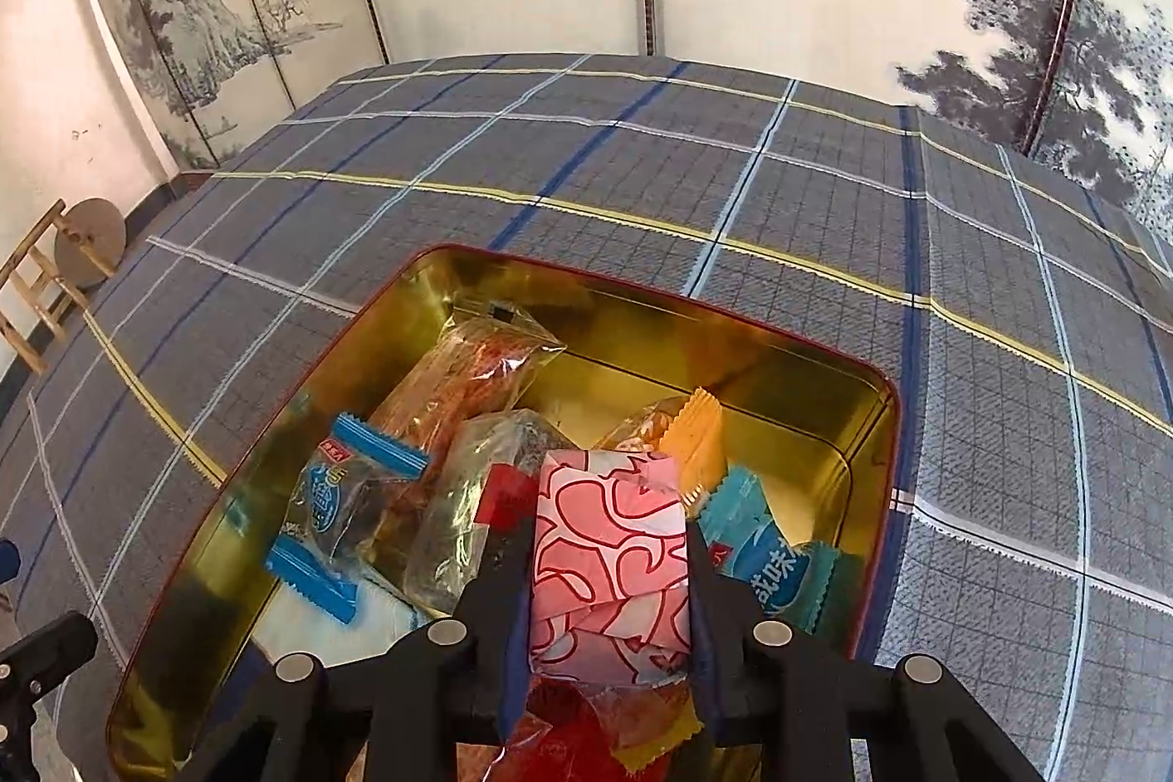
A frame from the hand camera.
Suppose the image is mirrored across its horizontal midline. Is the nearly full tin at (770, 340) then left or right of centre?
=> right
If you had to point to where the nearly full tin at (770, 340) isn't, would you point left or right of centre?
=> left
